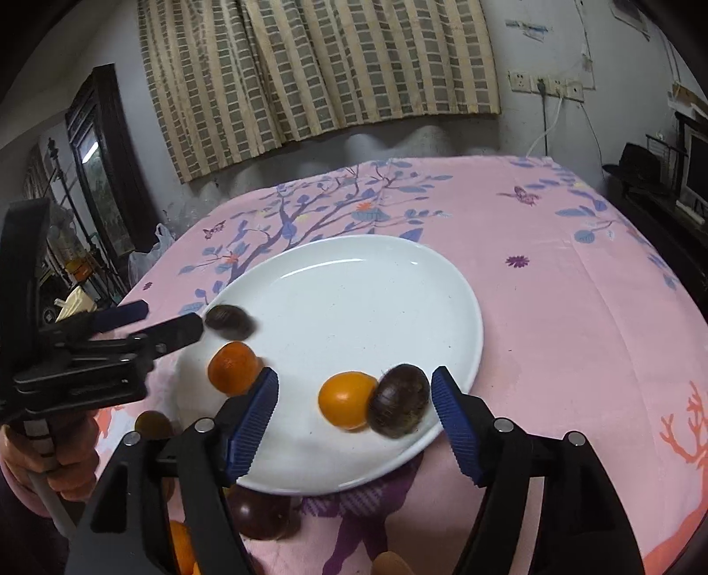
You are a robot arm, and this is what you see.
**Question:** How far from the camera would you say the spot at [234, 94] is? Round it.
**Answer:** 73 cm from the camera.

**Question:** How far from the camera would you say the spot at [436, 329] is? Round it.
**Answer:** 21 cm from the camera.

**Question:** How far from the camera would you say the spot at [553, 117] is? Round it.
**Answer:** 66 cm from the camera.

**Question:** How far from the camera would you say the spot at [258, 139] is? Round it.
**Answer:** 80 cm from the camera.

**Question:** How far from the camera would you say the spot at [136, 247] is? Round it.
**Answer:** 122 cm from the camera.

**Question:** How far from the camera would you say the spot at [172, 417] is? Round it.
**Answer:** 20 cm from the camera.

